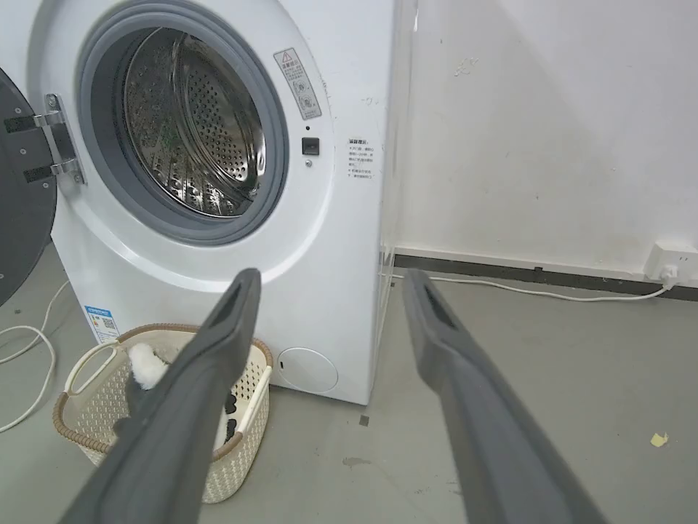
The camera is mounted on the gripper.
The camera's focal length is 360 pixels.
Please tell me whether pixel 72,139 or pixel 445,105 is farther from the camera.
pixel 445,105
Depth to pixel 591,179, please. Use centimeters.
~88.1 cm
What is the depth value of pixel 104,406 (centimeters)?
~56.6 cm
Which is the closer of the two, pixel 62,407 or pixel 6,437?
pixel 62,407
